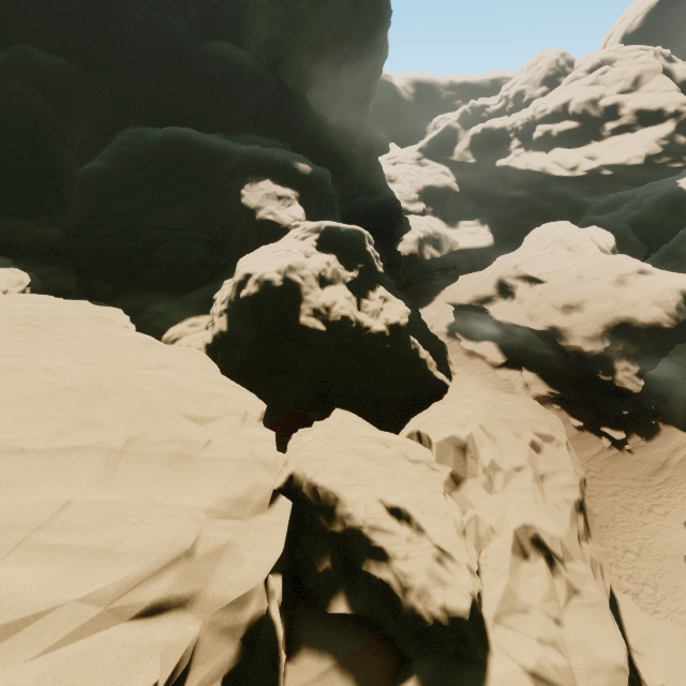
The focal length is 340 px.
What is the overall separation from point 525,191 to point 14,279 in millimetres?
51584

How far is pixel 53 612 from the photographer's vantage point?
487 centimetres

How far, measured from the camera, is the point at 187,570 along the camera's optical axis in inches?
231

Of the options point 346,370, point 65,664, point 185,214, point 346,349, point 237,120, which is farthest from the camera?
point 237,120

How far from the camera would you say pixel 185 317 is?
1606cm

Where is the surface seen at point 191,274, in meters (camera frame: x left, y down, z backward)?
(8.52, -3.82, -19.27)

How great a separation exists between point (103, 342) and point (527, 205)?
50343 millimetres

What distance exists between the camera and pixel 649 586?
13.4m

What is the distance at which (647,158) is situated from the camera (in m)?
32.5

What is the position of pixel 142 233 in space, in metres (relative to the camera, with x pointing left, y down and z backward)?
(11.33, -6.20, -19.34)

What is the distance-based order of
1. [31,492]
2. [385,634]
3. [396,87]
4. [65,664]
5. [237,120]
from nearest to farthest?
[65,664], [31,492], [385,634], [237,120], [396,87]

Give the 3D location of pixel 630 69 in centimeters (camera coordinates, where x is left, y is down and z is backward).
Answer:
(-3249, -3091, -3872)

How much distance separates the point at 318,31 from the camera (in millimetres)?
29875

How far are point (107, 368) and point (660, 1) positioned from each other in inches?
4252

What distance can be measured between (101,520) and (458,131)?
6544cm

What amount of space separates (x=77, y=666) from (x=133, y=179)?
75.8 feet

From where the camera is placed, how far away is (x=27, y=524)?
5.53 metres

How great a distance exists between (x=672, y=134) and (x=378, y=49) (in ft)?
95.5

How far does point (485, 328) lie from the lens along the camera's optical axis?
2805 centimetres

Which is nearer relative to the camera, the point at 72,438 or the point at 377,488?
the point at 72,438

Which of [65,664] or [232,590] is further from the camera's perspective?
[232,590]

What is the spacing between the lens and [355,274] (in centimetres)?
1622

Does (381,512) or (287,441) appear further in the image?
(287,441)
